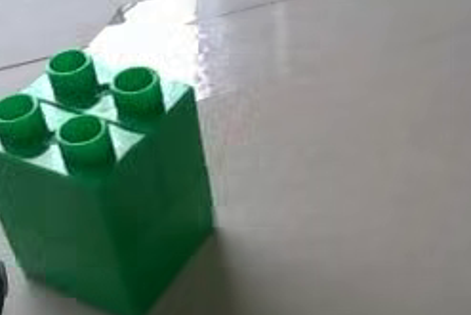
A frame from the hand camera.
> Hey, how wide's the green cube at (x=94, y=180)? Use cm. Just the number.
5.5
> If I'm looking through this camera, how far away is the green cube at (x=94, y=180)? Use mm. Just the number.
141
